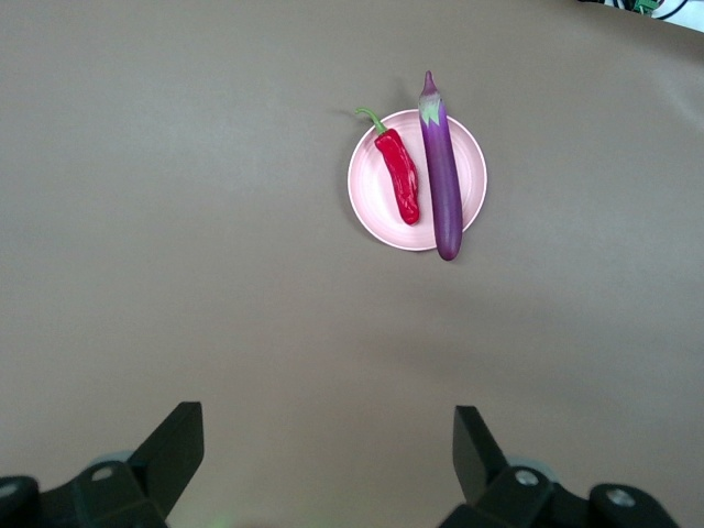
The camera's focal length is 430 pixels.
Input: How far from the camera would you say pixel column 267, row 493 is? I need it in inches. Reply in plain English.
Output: Depth: 27.2 inches.
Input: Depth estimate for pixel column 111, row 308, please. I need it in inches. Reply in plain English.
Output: Roughly 25.6 inches from the viewpoint.
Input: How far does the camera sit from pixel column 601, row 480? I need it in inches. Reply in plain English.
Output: That's 27.3 inches.
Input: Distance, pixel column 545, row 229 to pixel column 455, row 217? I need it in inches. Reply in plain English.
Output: 6.4 inches
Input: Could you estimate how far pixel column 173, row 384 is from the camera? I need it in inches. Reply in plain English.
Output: 26.2 inches.
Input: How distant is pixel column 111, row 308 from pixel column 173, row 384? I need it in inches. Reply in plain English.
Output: ~5.9 inches
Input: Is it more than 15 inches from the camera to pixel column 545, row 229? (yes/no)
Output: yes
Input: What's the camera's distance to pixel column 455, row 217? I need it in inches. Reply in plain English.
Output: That's 22.9 inches.
